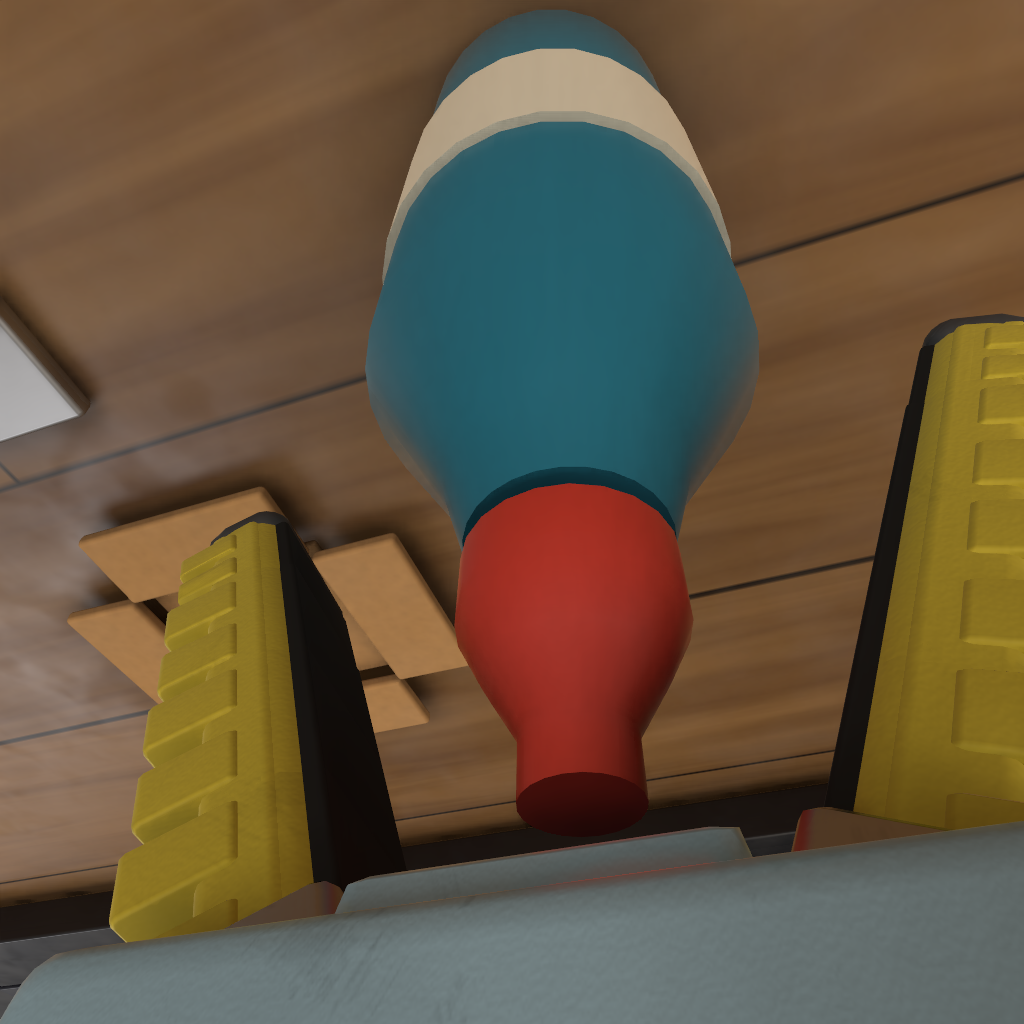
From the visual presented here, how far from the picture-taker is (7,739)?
1.350 feet

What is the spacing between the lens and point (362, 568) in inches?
11.87

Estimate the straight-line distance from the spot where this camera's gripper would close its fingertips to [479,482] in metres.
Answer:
0.050

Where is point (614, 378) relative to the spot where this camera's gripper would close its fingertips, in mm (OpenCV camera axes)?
(-2, -13, -44)

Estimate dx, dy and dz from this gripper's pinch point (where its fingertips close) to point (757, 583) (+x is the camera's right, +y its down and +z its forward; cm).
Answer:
(8.5, 3.2, 18.3)

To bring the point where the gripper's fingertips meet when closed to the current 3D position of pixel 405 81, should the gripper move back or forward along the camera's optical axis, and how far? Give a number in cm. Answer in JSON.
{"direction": "forward", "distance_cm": 6.0}

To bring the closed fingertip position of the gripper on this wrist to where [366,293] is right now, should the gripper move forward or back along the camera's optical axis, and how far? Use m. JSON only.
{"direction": "forward", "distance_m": 0.100}

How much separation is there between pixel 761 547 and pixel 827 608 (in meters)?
0.050

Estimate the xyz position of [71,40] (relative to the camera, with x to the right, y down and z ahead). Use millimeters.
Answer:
(-108, -116, 195)

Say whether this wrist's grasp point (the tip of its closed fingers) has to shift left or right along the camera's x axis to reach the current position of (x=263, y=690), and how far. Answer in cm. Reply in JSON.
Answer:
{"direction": "left", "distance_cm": 4.5}

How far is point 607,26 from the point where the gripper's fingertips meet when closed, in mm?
123

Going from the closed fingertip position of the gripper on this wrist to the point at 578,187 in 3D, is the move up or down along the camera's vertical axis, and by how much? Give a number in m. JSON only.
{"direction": "up", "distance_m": 0.039}

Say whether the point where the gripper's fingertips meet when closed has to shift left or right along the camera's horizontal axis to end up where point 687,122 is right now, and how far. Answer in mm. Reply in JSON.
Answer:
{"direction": "right", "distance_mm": 31}

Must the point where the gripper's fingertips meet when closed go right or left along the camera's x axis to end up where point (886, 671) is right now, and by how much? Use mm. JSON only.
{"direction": "right", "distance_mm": 19}

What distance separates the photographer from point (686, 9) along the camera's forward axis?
0.189 metres

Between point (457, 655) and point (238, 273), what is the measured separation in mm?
176

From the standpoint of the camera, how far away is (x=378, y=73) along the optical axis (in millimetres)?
199

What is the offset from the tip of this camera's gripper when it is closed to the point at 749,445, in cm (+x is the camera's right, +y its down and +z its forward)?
(6.8, -2.0, 13.6)

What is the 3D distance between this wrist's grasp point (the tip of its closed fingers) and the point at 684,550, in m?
0.180

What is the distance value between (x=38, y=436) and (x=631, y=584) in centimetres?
26.9
